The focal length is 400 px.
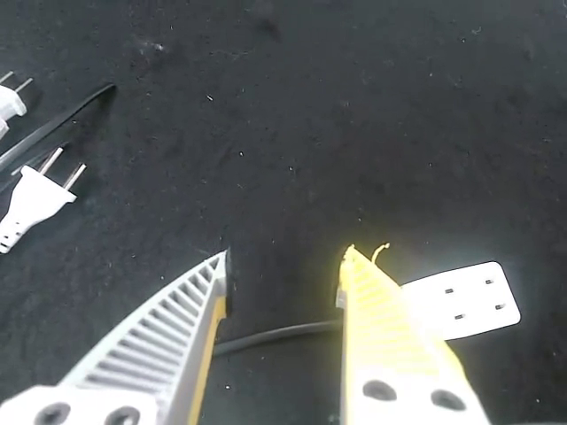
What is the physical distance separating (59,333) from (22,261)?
0.126 ft

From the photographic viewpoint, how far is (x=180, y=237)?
19.9cm

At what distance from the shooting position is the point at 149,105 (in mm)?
228

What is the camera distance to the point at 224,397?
17.4 cm

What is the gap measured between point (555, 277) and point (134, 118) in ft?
0.794

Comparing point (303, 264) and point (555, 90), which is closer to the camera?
point (303, 264)

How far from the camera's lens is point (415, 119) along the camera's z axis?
0.247 meters

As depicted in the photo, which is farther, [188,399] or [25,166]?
[25,166]

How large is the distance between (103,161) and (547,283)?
0.791 ft

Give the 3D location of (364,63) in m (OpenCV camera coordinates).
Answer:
(0.059, -0.093, 0.261)

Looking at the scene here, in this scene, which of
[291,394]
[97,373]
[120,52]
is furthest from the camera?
[120,52]

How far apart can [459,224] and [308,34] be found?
0.153m

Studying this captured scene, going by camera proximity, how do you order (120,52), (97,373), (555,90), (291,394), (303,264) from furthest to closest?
(555,90) > (120,52) > (303,264) > (291,394) > (97,373)

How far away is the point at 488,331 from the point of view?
19.8cm

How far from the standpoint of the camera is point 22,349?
17.1cm

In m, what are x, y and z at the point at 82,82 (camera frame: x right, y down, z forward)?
(-0.108, -0.070, 0.229)

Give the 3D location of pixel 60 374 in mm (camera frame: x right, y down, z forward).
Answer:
(-89, 70, 169)

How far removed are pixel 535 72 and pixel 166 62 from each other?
0.806ft

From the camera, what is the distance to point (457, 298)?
0.185m

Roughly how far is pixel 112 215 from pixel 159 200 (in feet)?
0.078

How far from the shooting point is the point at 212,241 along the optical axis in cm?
20.0

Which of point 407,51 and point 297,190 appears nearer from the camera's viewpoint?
point 297,190

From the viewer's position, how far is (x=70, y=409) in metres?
0.069
